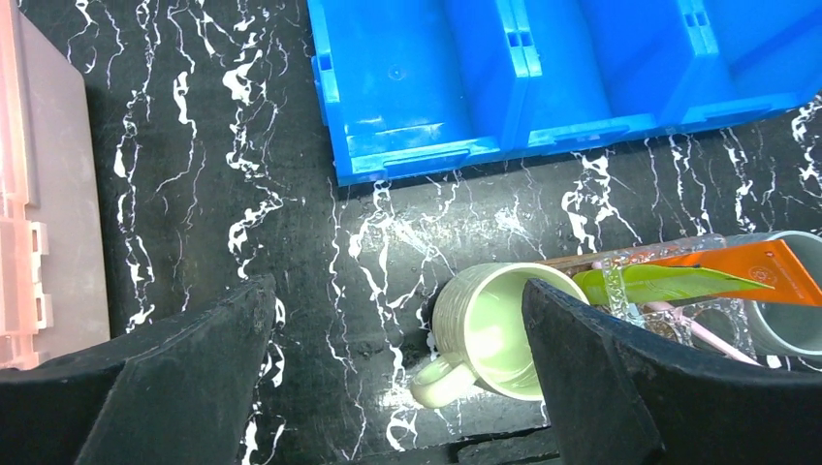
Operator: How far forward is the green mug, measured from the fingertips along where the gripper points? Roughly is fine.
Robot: 8 cm.
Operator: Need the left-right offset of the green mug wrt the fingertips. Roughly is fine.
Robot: Right by 7 cm.
